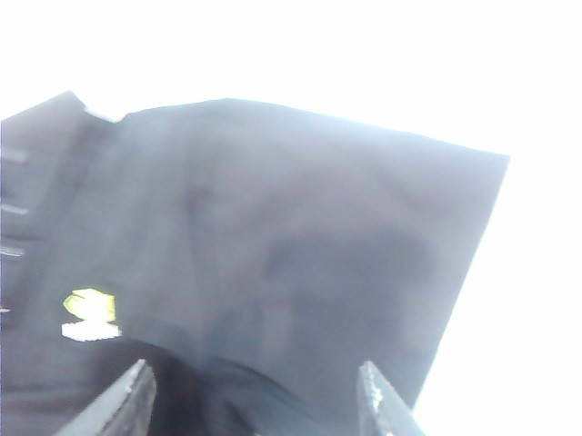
Range to the surface at (x=323, y=46)? Answer in a sentence. Answer: The surface at (x=323, y=46) appears at a camera distance of 27.3 cm.
Pick the farther one: the surface at (x=506, y=360) or the surface at (x=370, y=17). Answer in a sentence. Answer: From the camera's viewpoint, the farther of the surface at (x=506, y=360) and the surface at (x=370, y=17) is the surface at (x=370, y=17).
How far is the surface at (x=242, y=37) from where the picture was taken? Answer in a sentence. Answer: From where the picture was taken, the surface at (x=242, y=37) is about 30.9 cm away.
How far away does the surface at (x=255, y=114) sit from the point where this was shot? Answer in a sentence. Answer: The camera's distance to the surface at (x=255, y=114) comes out to 28.5 cm.
